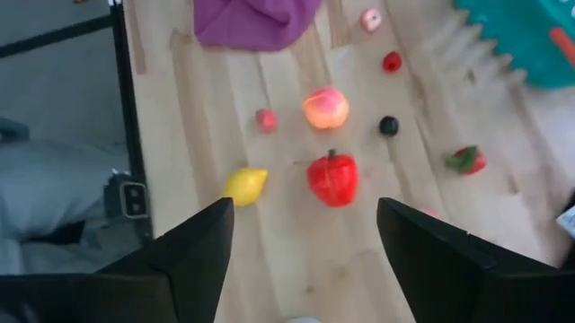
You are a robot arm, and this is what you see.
distant one of the yellow lemon seen at (x=246, y=187), the point at (x=384, y=21): point at (x=384, y=21)
true distance the dark berry seen at (x=387, y=125) to the red pepper seen at (x=332, y=178) (cm): 10
point-to-point distance the strawberry seen at (x=467, y=161)–the yellow lemon seen at (x=246, y=187) (cm): 25
the point at (x=384, y=21) to the point at (x=423, y=201) dist (cm): 25
depth of the red pepper seen at (x=332, y=178) (cm): 32
Distance (the point at (x=118, y=223), the point at (x=444, y=68)) (cm): 45
